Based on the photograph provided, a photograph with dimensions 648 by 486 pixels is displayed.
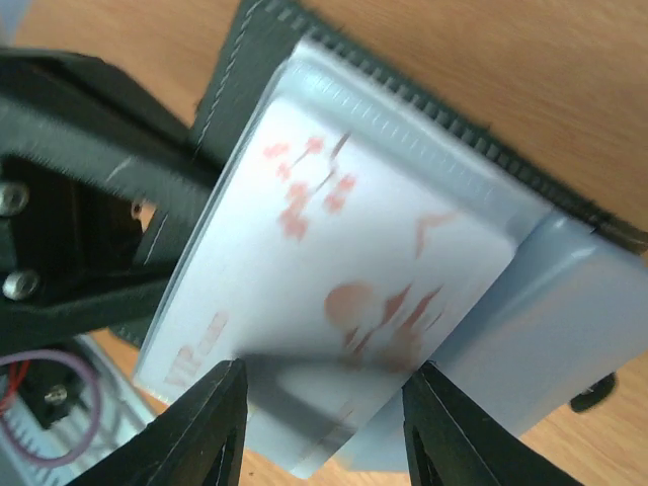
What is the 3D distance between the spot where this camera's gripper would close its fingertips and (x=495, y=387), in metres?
0.042

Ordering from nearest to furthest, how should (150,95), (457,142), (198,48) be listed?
(457,142), (150,95), (198,48)

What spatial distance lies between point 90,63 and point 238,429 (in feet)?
0.321

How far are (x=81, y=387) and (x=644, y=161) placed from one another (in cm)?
41.2

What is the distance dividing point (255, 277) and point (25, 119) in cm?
5.2

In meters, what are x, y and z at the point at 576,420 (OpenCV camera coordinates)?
(0.129, 0.091, 0.199)

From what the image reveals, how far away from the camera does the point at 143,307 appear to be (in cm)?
9.5

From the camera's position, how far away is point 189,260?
0.084m

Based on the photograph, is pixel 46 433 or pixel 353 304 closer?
pixel 353 304

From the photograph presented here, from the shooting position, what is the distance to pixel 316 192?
0.239 feet

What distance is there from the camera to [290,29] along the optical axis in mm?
77

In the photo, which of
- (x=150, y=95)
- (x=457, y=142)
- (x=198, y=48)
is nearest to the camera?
(x=457, y=142)

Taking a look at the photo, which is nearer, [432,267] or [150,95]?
[432,267]

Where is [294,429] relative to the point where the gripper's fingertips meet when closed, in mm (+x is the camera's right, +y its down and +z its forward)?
(-7, 13, 3)

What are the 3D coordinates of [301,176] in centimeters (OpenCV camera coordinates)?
(-0.4, -1.1, 7.2)

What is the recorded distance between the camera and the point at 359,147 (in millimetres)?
69

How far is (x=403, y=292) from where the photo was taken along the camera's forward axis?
77 mm

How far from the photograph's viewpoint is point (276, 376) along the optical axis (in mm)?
91

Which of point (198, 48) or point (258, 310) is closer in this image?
point (258, 310)

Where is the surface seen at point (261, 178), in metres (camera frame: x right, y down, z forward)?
(-0.011, -0.011, 0.073)

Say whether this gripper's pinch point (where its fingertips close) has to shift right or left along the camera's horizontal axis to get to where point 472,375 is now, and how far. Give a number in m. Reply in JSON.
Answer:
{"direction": "right", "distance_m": 0.035}

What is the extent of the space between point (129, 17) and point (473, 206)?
40.5 centimetres

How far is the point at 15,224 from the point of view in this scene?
0.084 metres

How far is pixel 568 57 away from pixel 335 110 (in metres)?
0.218

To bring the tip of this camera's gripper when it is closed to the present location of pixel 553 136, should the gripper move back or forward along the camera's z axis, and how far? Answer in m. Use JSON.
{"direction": "forward", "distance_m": 0.124}

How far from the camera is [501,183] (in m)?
0.074
